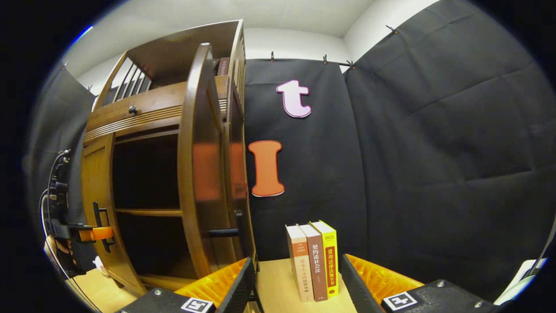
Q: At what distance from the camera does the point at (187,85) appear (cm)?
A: It's about 13.4 centimeters away.
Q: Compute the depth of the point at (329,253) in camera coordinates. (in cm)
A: Its depth is about 43.2 centimeters.
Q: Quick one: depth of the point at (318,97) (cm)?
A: Maybe 109.9 centimeters.
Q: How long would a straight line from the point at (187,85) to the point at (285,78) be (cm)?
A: Best guess: 111.3 centimeters.
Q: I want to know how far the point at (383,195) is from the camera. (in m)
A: Its depth is about 0.849 meters.
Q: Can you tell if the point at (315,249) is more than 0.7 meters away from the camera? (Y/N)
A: N.
